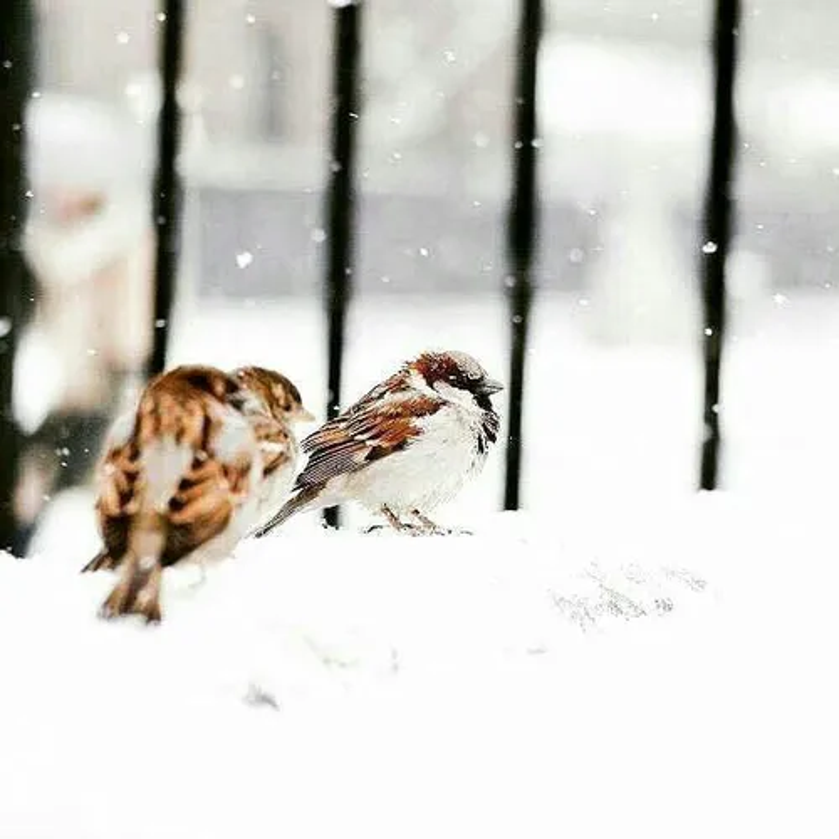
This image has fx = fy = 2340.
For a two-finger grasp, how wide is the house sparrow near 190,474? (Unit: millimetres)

72

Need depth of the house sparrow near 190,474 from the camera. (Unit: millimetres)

979

